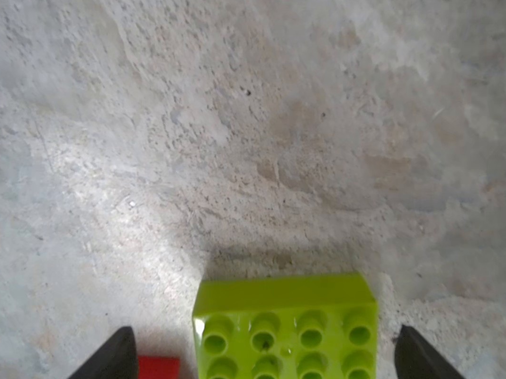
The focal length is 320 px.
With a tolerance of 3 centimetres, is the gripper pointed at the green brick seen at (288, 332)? Yep.
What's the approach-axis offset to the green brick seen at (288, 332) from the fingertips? 0.4 inches.
